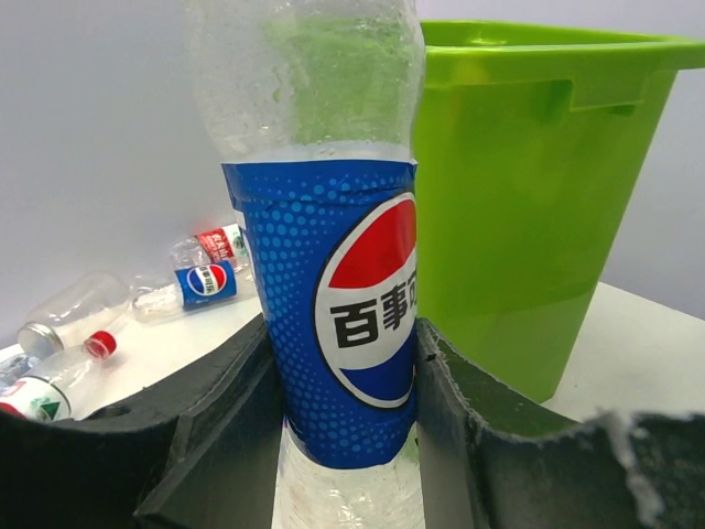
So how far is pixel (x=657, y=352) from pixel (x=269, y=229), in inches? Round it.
27 in
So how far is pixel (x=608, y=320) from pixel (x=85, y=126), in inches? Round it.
30 in
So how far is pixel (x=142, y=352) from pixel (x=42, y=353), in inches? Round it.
4 in
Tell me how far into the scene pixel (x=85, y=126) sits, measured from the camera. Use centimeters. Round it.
60 cm
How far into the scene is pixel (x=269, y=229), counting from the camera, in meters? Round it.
0.10 m
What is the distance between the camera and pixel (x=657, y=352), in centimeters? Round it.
62 cm
